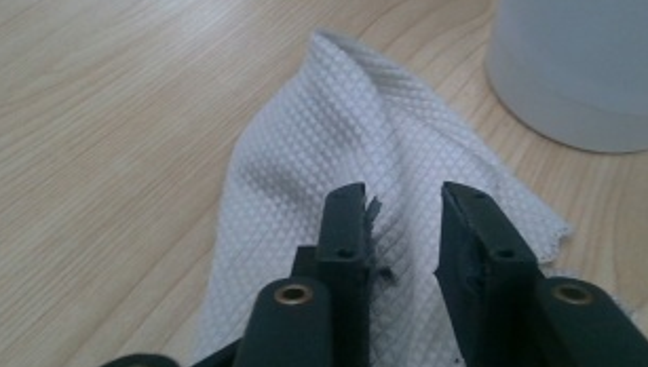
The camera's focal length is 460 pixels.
- Camera distance of pixel x=180, y=296 (meters)?
- 0.15 m.
- Say whether the crumpled white cloth located at x=332, y=123 is located less than 0.22 m from the camera that shot this. (Y/N)
- Y.
- Find the real distance, not the image one, between pixel x=43, y=254 and the crumpled white cloth located at x=332, y=123. Report lengths in meters.
- 0.11 m.
- Please determine how far apart pixel x=180, y=296 and the white round canister located at x=638, y=28 are. Report lengths in meters.
- 0.15 m.
- How far into the scene is the white round canister located at x=638, y=28, counting from the camera (meters)?
- 0.11 m.
- Straight-line distance, pixel x=184, y=79 to pixel x=575, y=325 (meters)?
- 0.17 m.
